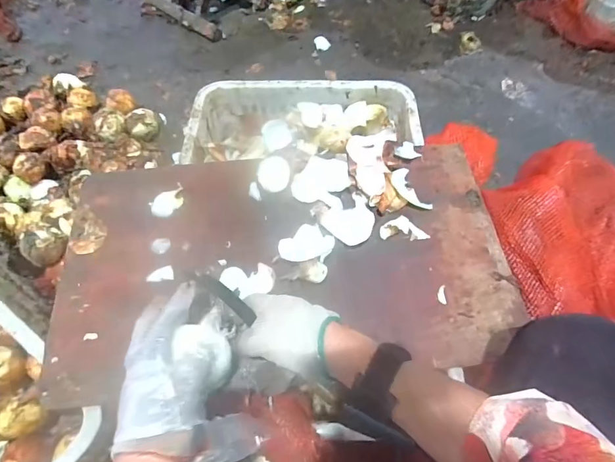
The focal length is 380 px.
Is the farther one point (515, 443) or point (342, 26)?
point (342, 26)

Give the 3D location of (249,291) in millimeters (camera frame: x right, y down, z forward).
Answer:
(-67, 70, 441)

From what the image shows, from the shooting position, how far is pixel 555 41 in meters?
1.125

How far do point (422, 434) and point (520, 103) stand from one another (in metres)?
0.990

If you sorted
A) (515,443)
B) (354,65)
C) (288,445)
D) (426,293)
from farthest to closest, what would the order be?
(354,65) → (426,293) → (288,445) → (515,443)

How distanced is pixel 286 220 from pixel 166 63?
799mm

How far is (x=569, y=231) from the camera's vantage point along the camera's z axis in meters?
0.500

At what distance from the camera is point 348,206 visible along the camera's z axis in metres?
0.492

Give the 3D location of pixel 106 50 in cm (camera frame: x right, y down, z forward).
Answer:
(-54.0, -48.4, 102.5)

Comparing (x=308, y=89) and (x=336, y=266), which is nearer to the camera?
(x=336, y=266)

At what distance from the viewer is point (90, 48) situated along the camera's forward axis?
1026 mm

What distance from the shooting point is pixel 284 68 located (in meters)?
1.105

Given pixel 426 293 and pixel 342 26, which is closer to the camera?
pixel 426 293

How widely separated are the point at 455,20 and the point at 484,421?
1.231m

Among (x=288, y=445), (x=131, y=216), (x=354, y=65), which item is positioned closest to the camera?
(x=288, y=445)

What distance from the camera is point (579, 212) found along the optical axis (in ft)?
2.017

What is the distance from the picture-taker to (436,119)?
38.48 inches

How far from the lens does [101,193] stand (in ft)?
1.653

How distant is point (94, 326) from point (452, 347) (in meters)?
0.398

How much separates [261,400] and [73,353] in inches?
8.37

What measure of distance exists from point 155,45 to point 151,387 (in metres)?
1.018

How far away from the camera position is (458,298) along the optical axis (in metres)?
0.444

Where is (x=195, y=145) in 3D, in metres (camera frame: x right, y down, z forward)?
(-0.171, -0.130, 0.583)
